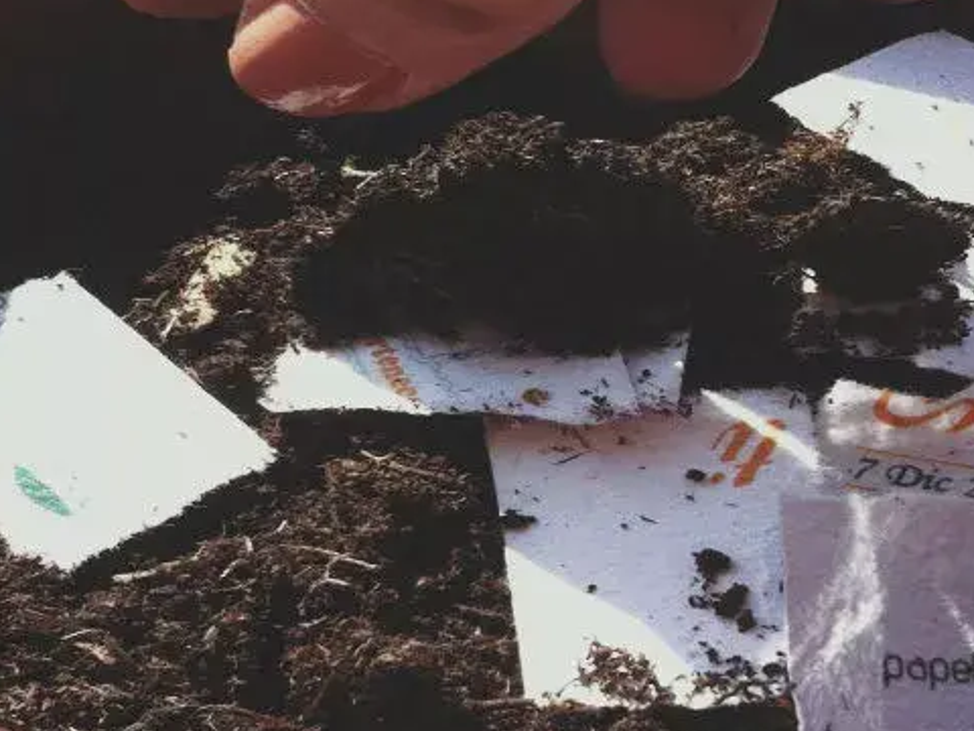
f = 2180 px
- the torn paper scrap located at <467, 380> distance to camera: 21 cm
